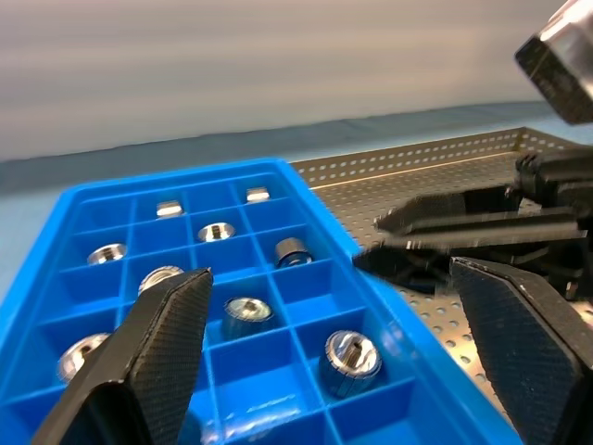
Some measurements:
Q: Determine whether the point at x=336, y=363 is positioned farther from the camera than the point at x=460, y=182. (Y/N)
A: N
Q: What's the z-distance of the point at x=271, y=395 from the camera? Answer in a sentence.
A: Relative to the camera, the point at x=271, y=395 sits at a depth of 8.7 inches.
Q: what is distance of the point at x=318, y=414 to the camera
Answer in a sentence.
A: In camera coordinates, the point at x=318, y=414 has a depth of 7.0 inches.
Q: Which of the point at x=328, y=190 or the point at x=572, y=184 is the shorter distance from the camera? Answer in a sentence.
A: Checking the point at x=328, y=190 against the point at x=572, y=184, the one with less depth is the point at x=572, y=184.
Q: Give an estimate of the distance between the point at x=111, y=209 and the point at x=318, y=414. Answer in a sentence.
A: Going straight from the point at x=111, y=209 to the point at x=318, y=414 covers 11.7 inches.
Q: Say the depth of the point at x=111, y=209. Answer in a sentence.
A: The distance between the camera and the point at x=111, y=209 comes out to 14.6 inches.
